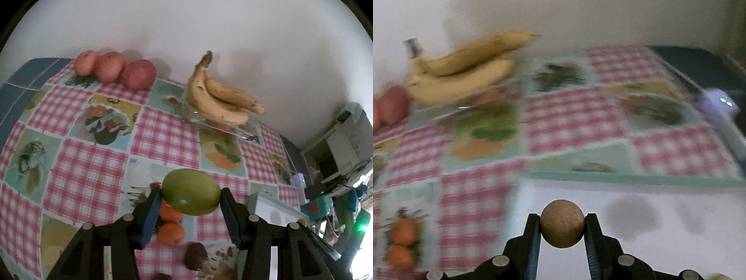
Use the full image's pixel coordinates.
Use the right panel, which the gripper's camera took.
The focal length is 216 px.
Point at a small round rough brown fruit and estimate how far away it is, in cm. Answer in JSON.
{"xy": [561, 227], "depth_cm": 10.9}
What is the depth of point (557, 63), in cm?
37.4
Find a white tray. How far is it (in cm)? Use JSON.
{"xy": [695, 240], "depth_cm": 18.1}
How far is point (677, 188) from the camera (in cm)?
20.7
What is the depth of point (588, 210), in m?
0.21
